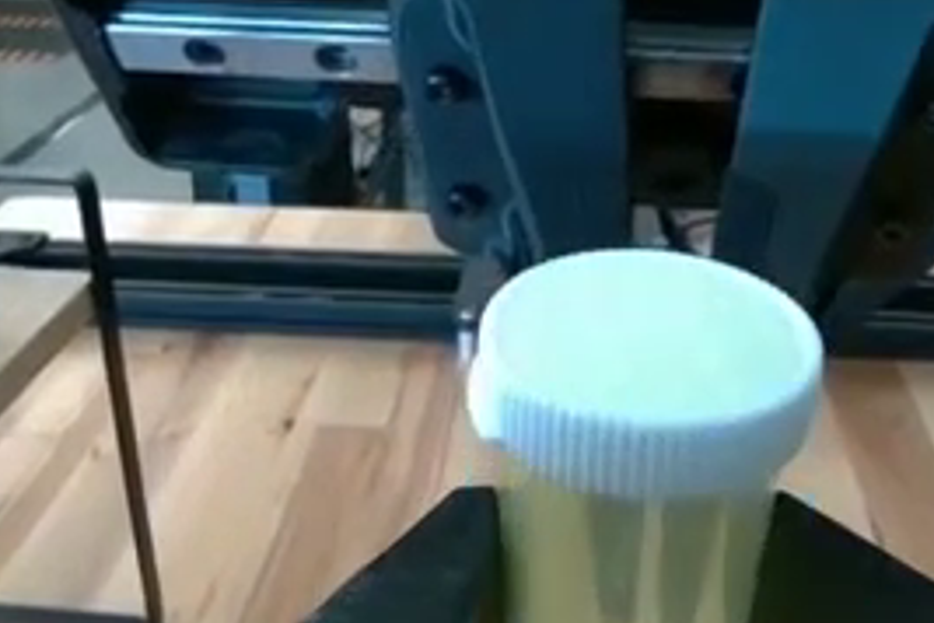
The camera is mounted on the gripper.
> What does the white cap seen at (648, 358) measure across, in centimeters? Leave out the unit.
2.7
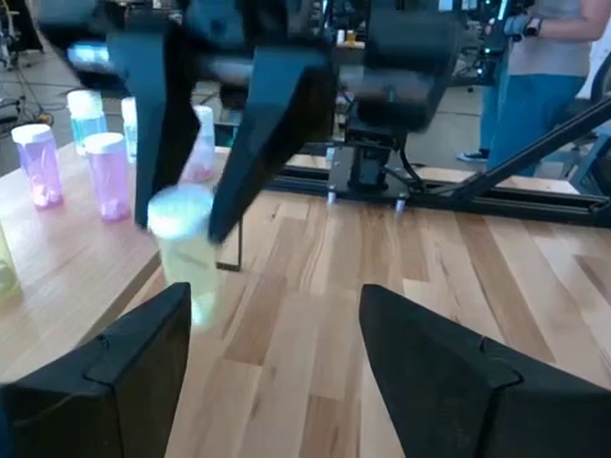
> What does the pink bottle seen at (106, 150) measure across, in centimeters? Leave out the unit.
2.5
